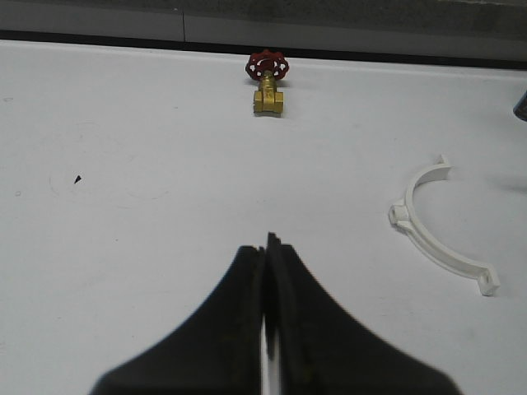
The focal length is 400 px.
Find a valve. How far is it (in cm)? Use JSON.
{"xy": [268, 66], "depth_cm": 49.1}
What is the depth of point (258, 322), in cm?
7.9
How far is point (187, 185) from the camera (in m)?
0.398
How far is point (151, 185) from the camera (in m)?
0.394
